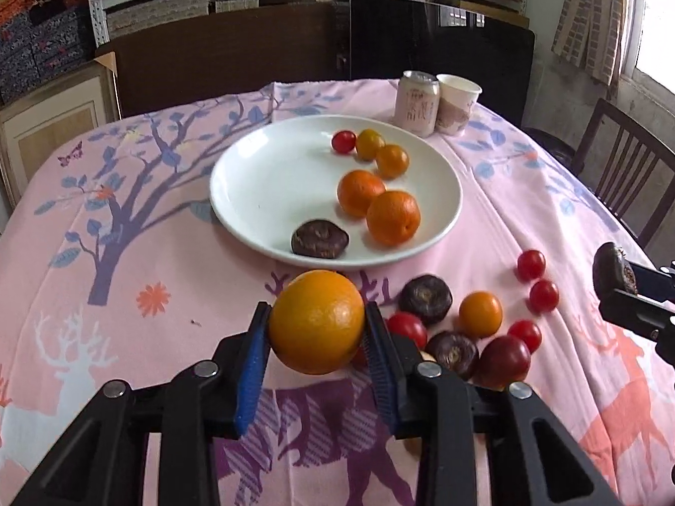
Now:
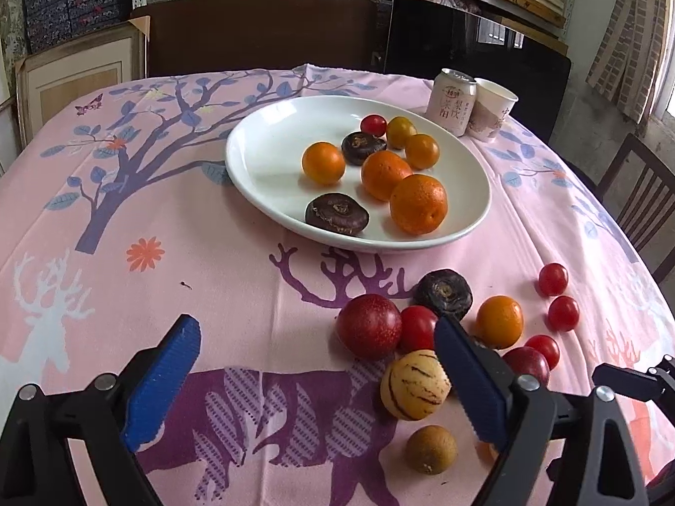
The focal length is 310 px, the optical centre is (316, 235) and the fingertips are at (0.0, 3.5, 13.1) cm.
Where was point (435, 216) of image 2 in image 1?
[409, 227]
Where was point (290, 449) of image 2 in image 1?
[309, 451]
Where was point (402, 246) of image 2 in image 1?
[382, 261]
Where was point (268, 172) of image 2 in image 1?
[251, 206]
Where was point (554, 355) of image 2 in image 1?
[535, 337]
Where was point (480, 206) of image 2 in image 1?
[452, 207]
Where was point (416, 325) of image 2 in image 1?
[402, 330]
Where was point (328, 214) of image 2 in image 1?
[311, 241]
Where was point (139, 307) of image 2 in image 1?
[157, 348]
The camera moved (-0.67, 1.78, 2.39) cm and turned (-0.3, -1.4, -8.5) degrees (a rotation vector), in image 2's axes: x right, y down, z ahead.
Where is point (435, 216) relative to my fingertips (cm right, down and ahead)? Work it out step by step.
Same point in image 1: (409, 227)
Lens distortion: small
With the camera's turn undone = (409, 227) rotated by (0.3, 1.4, 8.5) degrees = (418, 240)
Shift in y = 240 - 216 = 24 px
Pixels from centre = 240 - 235 = 5 px
Depth = (focal length * move down - pixels from centre * move ahead) / shift = (310 * 1.78 - 5 * 2.39) / 24 = (551.8 - 11.95) / 24 = 539.85 / 24 = 22.5 cm
Right of the camera: about 9.1 cm
Down from the camera: about -1.5 cm
From the fingertips = (right, down, depth) - fingertips = (9.1, -1.5, 22.5) - (0.0, 3.5, 13.1) = (9.1, -5.0, 9.4) cm
Between the fingers? no
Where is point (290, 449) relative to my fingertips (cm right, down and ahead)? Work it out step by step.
Same point in image 1: (309, 451)
Lens distortion: too large to triangulate
Depth by eye: about 13.6 cm
Right of the camera: about -1.3 cm
Down from the camera: about 11.4 cm
From the fingertips = (right, down, depth) - fingertips = (-1.3, 11.4, 13.6) - (0.0, 3.5, 13.1) = (-1.3, 7.9, 0.5) cm
Between the fingers? no
